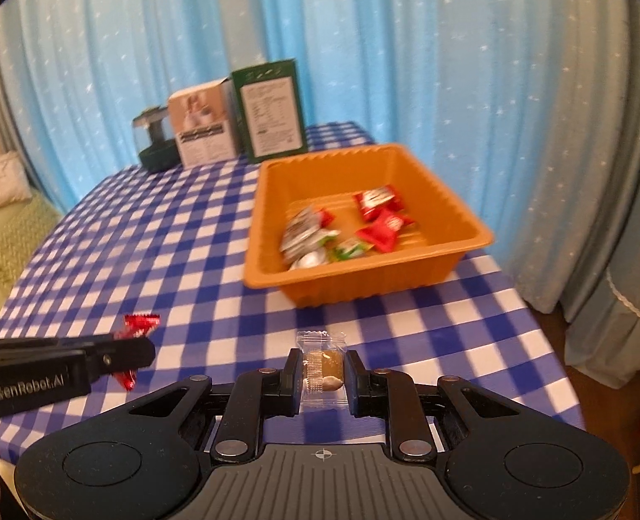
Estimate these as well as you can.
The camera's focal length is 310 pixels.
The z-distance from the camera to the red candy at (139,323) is seventeen centimetres.
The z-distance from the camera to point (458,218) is twenty-eight centimetres.
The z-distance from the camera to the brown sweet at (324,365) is thirteen centimetres.
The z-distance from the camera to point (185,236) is forty-three centimetres.
